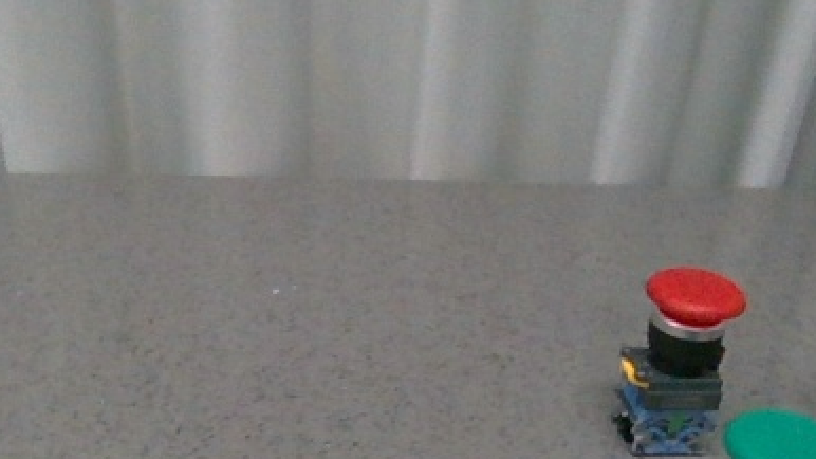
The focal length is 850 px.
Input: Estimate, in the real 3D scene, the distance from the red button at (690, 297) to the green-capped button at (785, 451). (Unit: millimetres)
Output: around 96 mm
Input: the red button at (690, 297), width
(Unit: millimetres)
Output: around 36 mm
